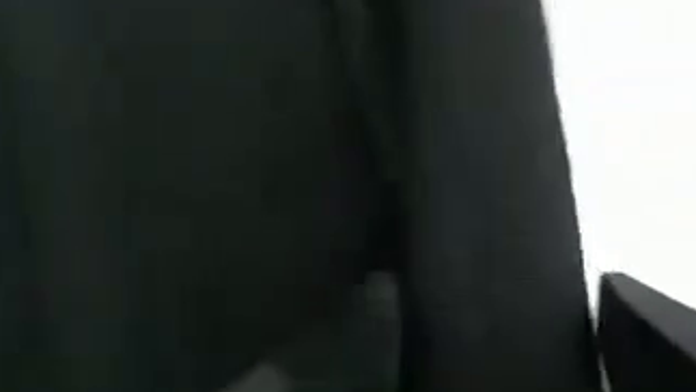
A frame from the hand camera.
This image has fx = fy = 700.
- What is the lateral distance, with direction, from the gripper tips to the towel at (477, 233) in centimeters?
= 0.4 left
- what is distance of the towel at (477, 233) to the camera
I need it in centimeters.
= 10.2
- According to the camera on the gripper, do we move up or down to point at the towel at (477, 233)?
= up
